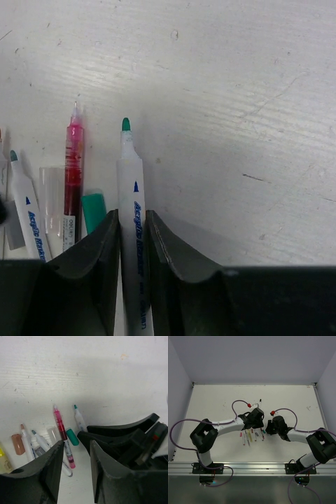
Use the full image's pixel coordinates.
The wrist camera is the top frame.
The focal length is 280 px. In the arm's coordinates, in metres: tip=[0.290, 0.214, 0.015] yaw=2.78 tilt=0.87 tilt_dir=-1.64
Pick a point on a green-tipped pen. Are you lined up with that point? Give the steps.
Green-tipped pen: at (130, 161)
Spot straight below the gripper: (135, 203)
Gap right in the image ≈ 0.006 m
Gap up in the image ≈ 0.025 m
Image right, in the arm's axes = (cos(yaw), sin(yaw)) = (cos(2.78), sin(2.78)) = (-0.935, 0.354)
Image up, in the arm's axes = (-sin(yaw), cos(yaw)) = (-0.354, -0.935)
Move = gap right × image right + gap up × image up = 0.006 × (-0.935, 0.354) + 0.025 × (-0.354, -0.935) = (-0.014, -0.021) m
New position = tip + move = (0.290, 0.214) + (-0.014, -0.021) = (0.276, 0.193) m
Distance to move = √((-0.014)² + (-0.021)²) = 0.025 m
Lined up (within 0.02 m)? 0.025 ≥ 0.02, so no
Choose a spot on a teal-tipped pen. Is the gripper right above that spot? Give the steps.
Teal-tipped pen: at (25, 203)
Spot straight below the gripper: (135, 203)
Gap right in the image ≈ -0.072 m
Gap up in the image ≈ -0.003 m
Image right, in the arm's axes = (cos(yaw), sin(yaw)) = (cos(2.78), sin(2.78)) = (-0.935, 0.354)
Image up, in the arm's axes = (-sin(yaw), cos(yaw)) = (-0.354, -0.935)
Move = gap right × image right + gap up × image up = -0.072 × (-0.935, 0.354) + (-0.003) × (-0.354, -0.935) = (0.068, -0.023) m
New position = tip + move = (0.290, 0.214) + (0.068, -0.023) = (0.358, 0.191) m
Distance to move = √(0.068² + (-0.023)²) = 0.072 m
Lined up (within 0.02 m)? 0.072 ≥ 0.02, so no
